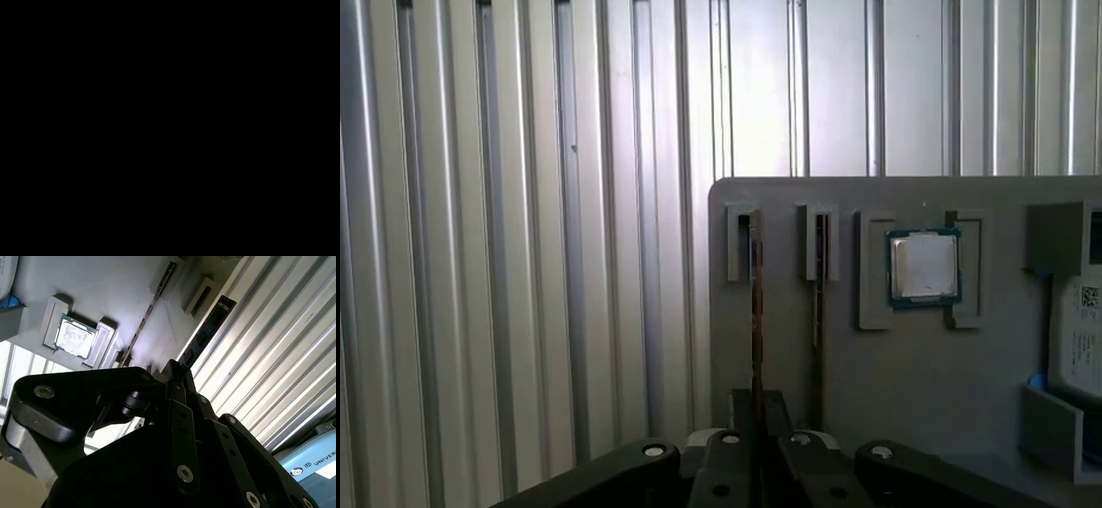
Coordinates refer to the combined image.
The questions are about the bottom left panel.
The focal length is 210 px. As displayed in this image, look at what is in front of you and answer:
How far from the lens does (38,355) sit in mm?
236

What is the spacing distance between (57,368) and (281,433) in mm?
316

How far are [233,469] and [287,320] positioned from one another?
207 millimetres

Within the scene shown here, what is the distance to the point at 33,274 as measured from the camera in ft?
0.626

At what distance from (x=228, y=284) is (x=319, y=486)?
32.2 centimetres

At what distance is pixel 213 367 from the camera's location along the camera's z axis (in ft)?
0.808

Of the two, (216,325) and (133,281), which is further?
(133,281)

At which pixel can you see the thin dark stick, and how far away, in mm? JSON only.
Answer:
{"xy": [210, 326], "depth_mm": 135}

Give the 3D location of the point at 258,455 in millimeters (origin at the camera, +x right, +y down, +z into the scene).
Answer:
(41, 33, 93)

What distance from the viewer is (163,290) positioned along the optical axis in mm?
191

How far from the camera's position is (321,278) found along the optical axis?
7.88 inches

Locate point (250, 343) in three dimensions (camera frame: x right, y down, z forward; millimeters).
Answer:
(93, -43, 232)

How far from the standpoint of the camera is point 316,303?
212mm

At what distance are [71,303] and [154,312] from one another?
8.2cm

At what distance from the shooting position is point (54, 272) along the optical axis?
0.191m

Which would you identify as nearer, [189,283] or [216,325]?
[216,325]

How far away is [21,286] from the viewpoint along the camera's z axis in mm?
195

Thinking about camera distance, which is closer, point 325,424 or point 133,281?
point 133,281
